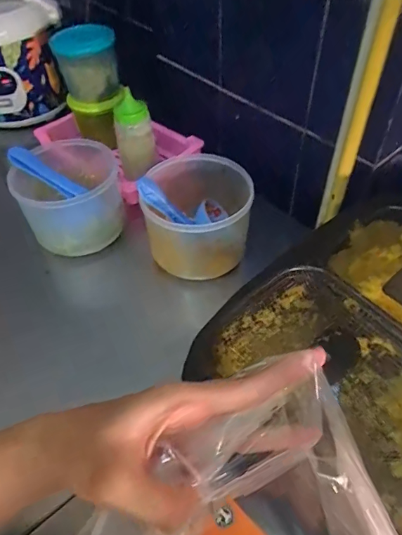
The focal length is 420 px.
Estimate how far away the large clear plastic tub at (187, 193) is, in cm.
66.3
